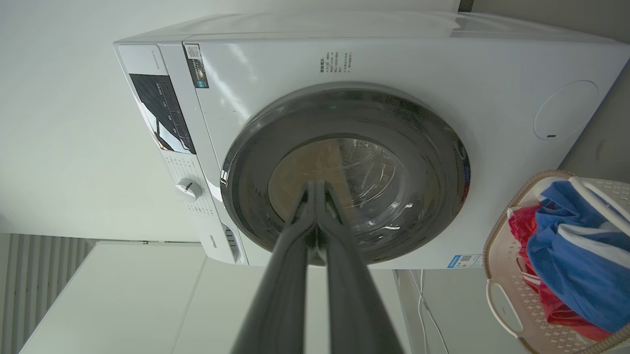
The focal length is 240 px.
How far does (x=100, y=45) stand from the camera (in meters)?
0.865

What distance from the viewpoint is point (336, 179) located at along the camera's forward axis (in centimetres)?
54.2

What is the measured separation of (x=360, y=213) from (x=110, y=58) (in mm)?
1066

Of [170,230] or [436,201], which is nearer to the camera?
[436,201]

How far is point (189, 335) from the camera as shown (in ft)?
3.617

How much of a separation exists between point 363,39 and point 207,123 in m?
0.295

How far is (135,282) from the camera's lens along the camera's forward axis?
1320 millimetres

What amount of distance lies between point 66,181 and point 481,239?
192.2cm

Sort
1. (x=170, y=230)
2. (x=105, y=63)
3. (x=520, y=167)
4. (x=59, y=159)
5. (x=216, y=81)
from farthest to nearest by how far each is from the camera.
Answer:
(x=170, y=230), (x=59, y=159), (x=105, y=63), (x=520, y=167), (x=216, y=81)

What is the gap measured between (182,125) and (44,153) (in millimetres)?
1323

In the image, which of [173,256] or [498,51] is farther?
[173,256]

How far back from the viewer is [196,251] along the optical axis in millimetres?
1476

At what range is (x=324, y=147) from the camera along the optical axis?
18.97 inches

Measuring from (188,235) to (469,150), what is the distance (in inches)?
62.84

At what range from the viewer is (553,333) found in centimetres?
41.3

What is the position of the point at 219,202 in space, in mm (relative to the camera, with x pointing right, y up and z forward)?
(-215, -65, 564)

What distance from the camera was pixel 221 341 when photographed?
1.093m

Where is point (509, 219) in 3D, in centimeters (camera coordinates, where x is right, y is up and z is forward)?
(39.1, -8.9, 47.3)

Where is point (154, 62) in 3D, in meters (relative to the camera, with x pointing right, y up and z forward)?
(-0.251, 0.178, 0.380)

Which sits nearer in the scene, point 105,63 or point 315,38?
point 315,38

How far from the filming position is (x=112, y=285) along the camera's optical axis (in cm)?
130.7

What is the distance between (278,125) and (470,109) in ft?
1.063

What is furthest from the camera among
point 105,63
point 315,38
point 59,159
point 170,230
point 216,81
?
point 170,230
